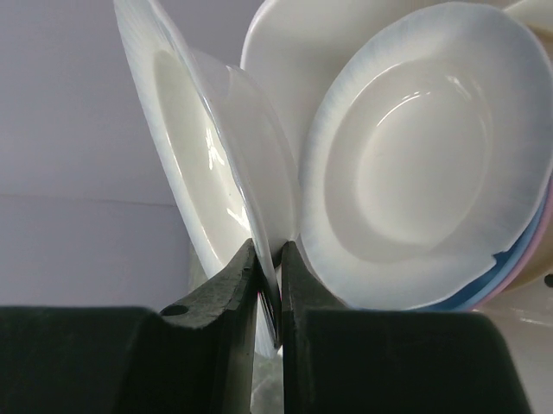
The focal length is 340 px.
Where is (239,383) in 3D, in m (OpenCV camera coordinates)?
(-0.008, 0.035, 0.065)

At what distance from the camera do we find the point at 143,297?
92.1 centimetres

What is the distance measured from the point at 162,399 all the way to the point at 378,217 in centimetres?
25.0

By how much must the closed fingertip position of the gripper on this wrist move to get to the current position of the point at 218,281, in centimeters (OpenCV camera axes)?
(-1.3, 0.3, -5.4)

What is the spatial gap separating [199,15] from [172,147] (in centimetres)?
20.2

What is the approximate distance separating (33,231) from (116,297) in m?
0.259

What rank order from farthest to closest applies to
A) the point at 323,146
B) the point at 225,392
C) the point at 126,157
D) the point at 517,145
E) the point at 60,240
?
the point at 60,240 → the point at 126,157 → the point at 323,146 → the point at 517,145 → the point at 225,392

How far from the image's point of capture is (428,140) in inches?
9.33

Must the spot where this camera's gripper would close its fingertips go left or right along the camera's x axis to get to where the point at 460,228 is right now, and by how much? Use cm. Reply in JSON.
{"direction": "right", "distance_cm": 10.3}

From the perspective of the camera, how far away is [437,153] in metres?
0.230

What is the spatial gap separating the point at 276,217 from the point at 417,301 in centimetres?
11.2

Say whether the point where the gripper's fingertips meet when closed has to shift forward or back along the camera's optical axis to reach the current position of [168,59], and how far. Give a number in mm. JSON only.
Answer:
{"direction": "forward", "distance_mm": 22}

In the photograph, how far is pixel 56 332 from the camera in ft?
0.108

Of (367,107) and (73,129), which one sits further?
(73,129)

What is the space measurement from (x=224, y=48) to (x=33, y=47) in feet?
0.671

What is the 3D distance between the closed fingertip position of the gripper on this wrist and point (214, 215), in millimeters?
96

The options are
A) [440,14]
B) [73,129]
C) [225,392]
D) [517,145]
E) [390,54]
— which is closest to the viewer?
[225,392]

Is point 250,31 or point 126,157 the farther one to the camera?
point 126,157

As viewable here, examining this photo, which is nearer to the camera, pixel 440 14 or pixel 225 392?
pixel 225 392

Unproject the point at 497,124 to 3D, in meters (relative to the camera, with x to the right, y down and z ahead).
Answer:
(0.113, -0.042, 0.177)

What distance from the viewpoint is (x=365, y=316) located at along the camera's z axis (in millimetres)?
34

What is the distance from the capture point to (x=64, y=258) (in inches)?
33.48

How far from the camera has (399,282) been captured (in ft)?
0.692

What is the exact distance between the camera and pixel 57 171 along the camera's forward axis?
709 millimetres

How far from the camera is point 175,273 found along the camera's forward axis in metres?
0.980

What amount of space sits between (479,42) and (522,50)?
1.02 inches

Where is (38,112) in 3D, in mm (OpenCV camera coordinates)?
(-357, -135, 490)
